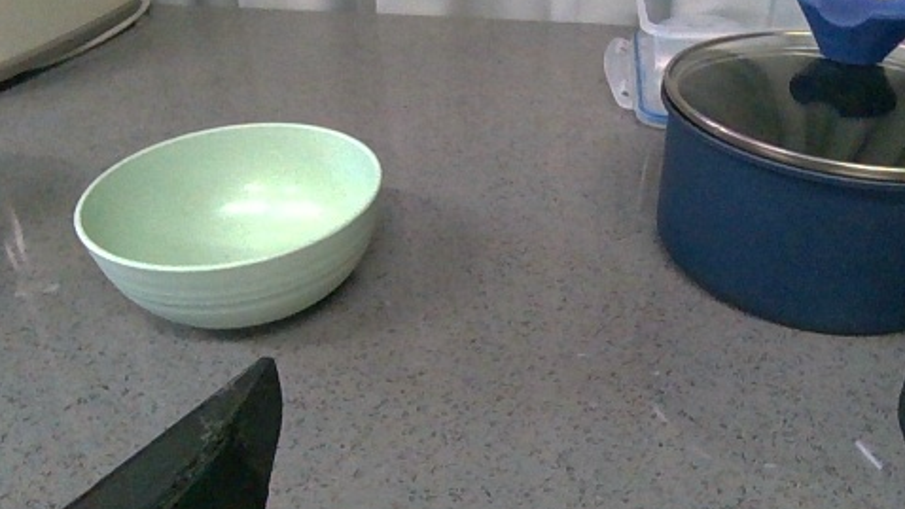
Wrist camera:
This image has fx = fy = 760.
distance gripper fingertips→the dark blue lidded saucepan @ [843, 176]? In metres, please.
Something like 0.240 m.

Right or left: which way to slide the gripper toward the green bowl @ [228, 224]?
Hmm, left.

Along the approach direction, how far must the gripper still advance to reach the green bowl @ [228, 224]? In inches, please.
That'd be 10.6 in.

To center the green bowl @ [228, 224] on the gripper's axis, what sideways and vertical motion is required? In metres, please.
Shift 0.162 m left and 0.139 m down.

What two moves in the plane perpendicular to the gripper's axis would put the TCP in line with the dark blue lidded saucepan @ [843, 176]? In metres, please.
Go 0.124 m right and 0.070 m down.

